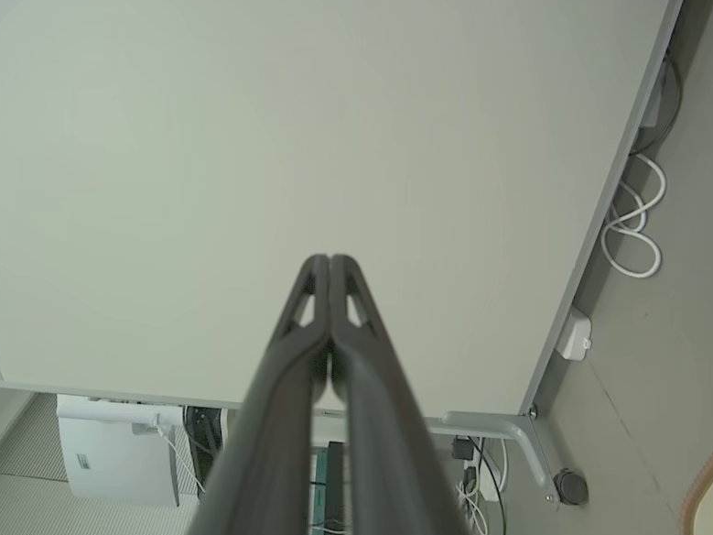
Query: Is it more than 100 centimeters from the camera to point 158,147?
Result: no
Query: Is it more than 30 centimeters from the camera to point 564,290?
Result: yes
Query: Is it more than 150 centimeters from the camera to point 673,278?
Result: no
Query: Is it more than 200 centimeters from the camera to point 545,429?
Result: no
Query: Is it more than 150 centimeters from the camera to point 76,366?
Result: no
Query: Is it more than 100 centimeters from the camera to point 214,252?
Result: no
